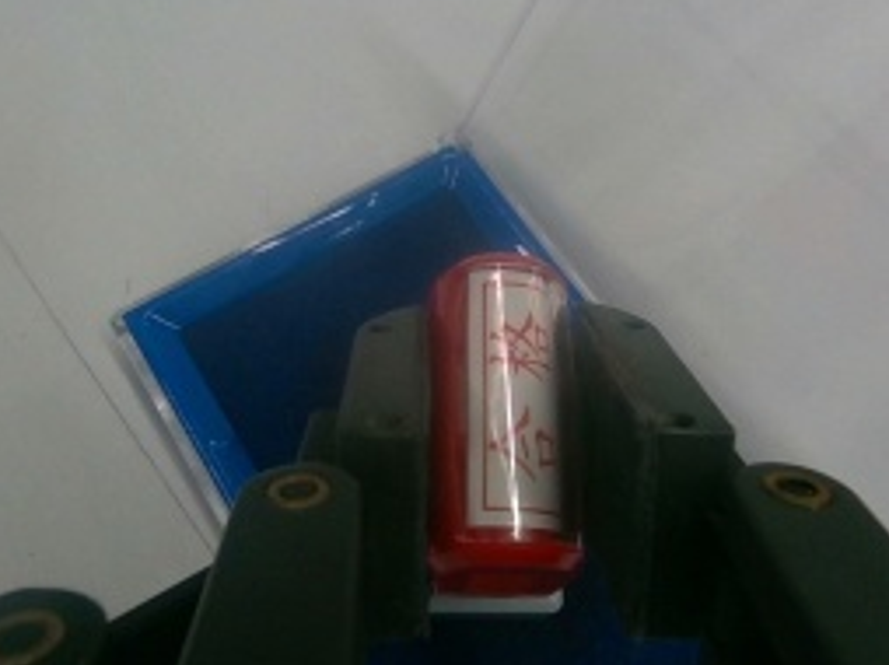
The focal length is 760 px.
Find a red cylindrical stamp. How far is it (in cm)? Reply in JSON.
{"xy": [502, 537], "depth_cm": 8.3}
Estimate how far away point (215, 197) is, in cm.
18.2
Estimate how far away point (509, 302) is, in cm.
9.5
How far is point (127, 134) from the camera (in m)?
0.188
